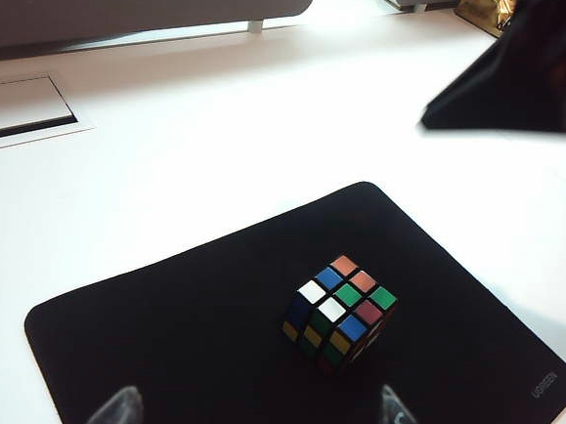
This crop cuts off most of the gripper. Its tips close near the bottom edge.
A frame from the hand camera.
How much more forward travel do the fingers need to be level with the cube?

7.0in

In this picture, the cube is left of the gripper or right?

right

